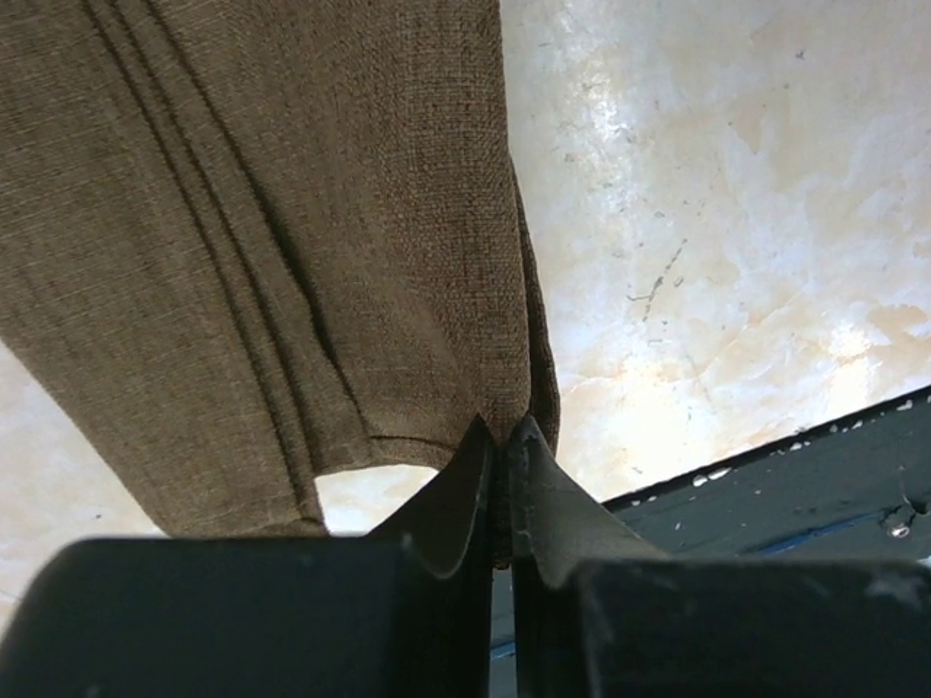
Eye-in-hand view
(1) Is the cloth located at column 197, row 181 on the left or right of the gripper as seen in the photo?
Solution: left
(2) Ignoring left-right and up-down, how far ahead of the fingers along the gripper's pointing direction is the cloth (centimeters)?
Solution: 6.0
